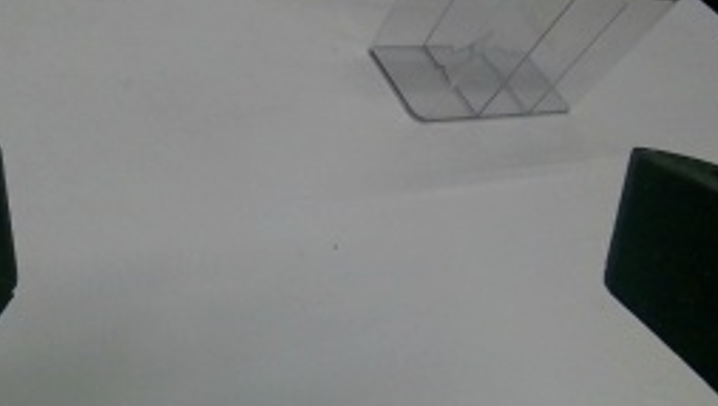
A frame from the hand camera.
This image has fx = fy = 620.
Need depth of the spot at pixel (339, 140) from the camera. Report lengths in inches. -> 12 inches.
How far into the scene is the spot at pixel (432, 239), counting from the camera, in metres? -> 0.28 metres.
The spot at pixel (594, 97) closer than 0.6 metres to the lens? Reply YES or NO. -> YES.
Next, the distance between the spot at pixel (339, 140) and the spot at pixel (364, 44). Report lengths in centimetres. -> 9 centimetres.
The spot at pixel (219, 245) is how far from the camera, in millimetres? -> 228 millimetres.
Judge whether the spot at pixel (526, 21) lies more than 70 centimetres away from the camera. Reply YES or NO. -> NO.
